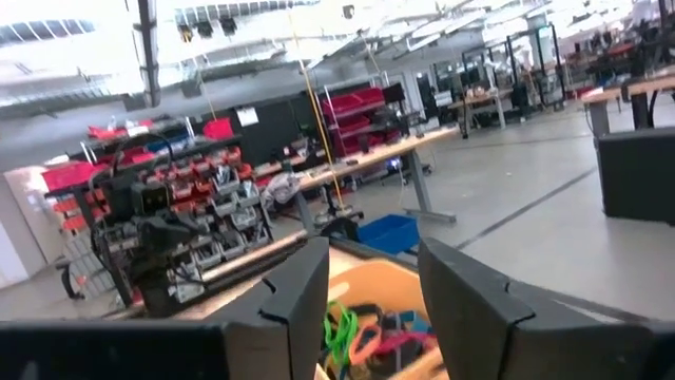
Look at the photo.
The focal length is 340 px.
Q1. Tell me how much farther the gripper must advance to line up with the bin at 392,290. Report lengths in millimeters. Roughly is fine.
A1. about 261 millimetres

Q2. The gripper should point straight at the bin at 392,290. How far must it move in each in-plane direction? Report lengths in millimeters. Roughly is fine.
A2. 55 millimetres to the right; 209 millimetres down

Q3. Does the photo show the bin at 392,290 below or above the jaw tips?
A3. below

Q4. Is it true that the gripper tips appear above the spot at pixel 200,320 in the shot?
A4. yes

